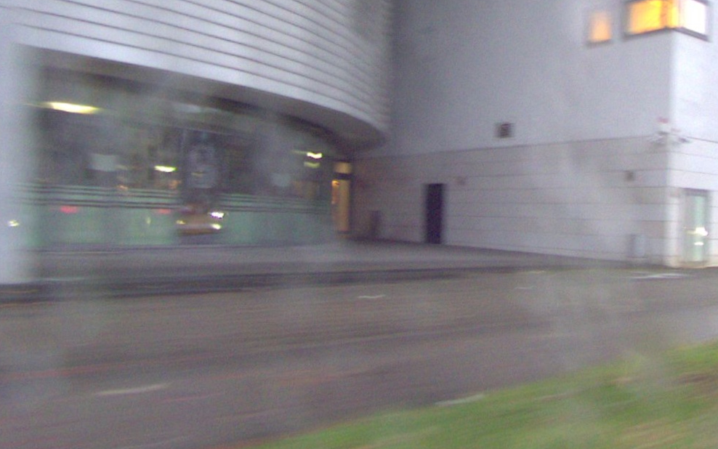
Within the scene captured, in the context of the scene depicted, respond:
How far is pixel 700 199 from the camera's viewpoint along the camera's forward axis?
1947cm

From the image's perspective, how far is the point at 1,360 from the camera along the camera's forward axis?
6.34 meters

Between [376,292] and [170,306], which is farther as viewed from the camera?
[376,292]

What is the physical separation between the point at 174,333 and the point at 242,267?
5445 mm

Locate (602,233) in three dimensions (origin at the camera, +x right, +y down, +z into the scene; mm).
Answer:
(7237, 259, 20691)

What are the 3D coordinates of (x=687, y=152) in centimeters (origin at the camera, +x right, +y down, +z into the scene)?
(910, -191, 1906)

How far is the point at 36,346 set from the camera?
22.8 ft

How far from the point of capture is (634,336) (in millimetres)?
7970

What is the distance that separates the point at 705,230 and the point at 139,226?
1502 cm

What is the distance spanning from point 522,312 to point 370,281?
3.51 metres

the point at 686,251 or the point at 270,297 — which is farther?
the point at 686,251

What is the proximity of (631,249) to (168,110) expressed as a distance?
40.4ft

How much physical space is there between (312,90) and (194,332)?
9876mm

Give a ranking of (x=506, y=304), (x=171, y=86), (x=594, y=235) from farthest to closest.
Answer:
(x=594, y=235) > (x=171, y=86) > (x=506, y=304)

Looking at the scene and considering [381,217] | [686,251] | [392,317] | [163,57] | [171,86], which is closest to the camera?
[392,317]

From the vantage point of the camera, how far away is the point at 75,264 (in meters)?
12.5

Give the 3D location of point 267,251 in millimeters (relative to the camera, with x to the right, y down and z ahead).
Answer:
(-2007, 592, 16540)

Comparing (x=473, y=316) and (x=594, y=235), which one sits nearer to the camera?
(x=473, y=316)

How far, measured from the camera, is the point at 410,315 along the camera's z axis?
9.16m

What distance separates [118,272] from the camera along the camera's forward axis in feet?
38.7

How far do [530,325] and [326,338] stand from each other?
2.61m

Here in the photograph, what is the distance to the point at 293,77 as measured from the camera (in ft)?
52.8

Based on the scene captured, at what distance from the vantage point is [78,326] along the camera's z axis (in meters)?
7.99
